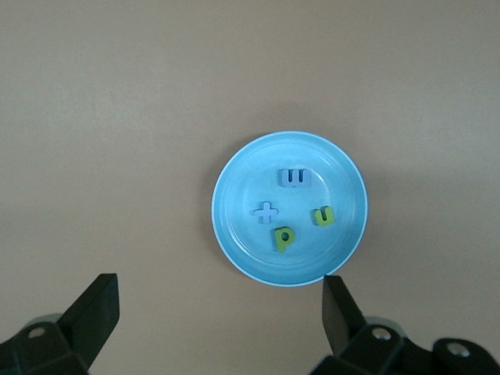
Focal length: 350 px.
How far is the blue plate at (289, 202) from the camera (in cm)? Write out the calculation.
Actual size ≈ 19.9 cm
Edges: (211, 208), (366, 208)
Apparent size = 366 - 211 = 155 px
Depth = focal length × actual size / apparent size = 350 × 19.9 / 155 = 44.9 cm
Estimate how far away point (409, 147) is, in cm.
47.1
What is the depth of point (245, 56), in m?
0.450
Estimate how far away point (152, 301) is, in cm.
46.4
